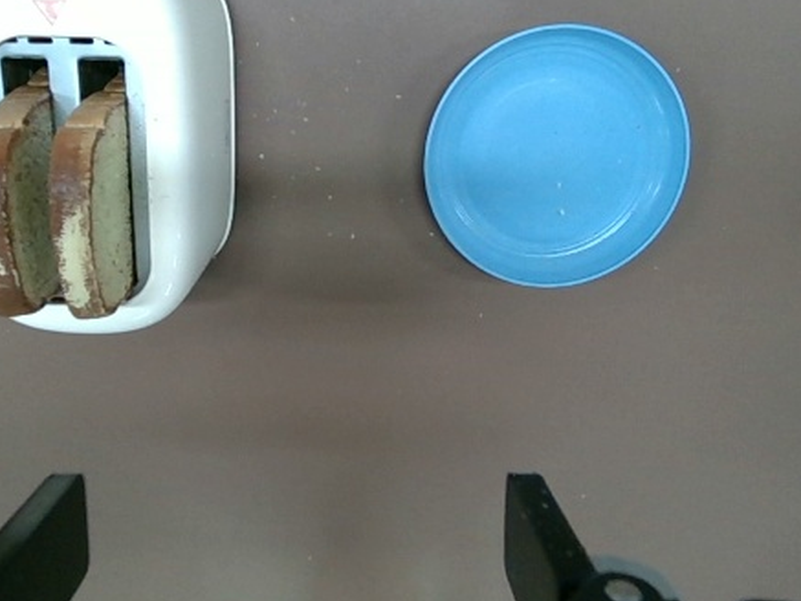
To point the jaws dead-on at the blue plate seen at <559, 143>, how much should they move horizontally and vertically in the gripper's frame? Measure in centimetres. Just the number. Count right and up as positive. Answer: 17.6, 8.7
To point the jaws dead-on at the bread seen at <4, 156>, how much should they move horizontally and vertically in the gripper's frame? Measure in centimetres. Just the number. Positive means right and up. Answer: -14.6, 7.7
